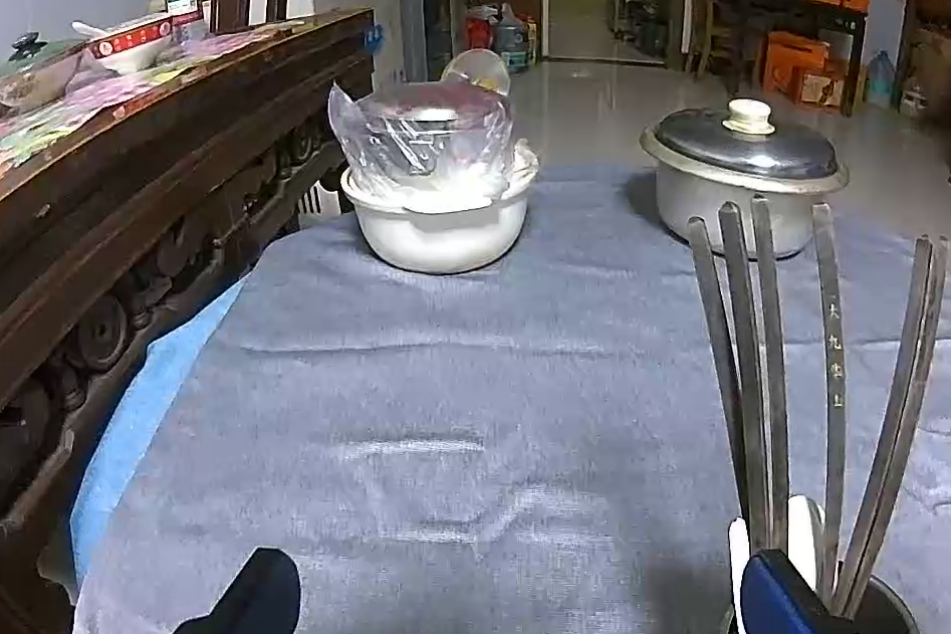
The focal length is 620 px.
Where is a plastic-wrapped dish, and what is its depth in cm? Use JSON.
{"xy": [440, 182], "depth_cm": 48.0}
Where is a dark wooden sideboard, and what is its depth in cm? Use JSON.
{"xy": [45, 261], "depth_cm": 32.1}
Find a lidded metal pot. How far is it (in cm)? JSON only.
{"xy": [747, 177], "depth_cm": 50.2}
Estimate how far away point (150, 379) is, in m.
0.429
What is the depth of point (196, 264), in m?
0.528
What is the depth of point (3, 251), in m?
0.280
